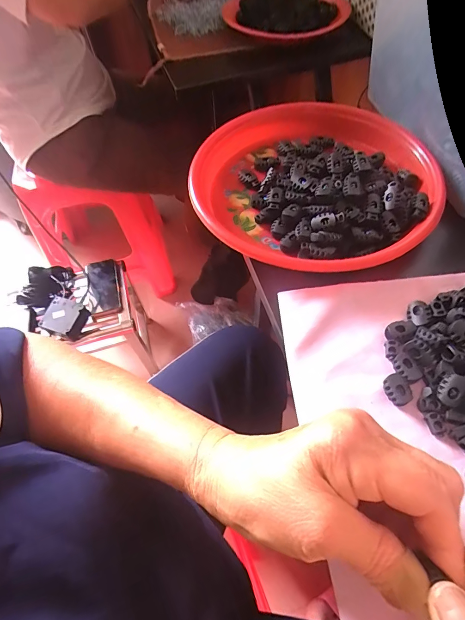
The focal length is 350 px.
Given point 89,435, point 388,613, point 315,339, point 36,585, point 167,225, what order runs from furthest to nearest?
point 167,225, point 315,339, point 89,435, point 388,613, point 36,585

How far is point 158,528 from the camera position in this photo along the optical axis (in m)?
0.25

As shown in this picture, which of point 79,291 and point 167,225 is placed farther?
point 167,225

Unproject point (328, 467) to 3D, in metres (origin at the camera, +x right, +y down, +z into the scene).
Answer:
(0.043, 0.071, 0.158)

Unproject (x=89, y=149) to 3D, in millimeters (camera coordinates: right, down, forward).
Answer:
(-327, -367, 805)

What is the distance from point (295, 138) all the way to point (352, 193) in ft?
0.50

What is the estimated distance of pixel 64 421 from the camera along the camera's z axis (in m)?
0.25

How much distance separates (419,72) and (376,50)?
0.10m

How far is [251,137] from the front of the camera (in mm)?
409

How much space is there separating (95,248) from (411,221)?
4.341 ft

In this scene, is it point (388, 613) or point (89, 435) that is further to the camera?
point (89, 435)

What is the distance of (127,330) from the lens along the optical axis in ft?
2.70

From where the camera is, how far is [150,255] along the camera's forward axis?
1101 mm

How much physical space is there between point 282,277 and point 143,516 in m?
0.21

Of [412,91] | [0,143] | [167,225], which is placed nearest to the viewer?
[412,91]

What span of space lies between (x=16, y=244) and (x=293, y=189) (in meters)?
1.50

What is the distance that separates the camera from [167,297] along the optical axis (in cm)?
132.2

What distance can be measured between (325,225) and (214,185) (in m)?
0.13

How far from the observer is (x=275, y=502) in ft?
0.54

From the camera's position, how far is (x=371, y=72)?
0.43 metres

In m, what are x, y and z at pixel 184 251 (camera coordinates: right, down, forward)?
(-0.176, -0.214, 1.277)

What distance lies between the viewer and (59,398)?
0.826 feet

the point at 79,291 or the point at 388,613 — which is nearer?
the point at 388,613
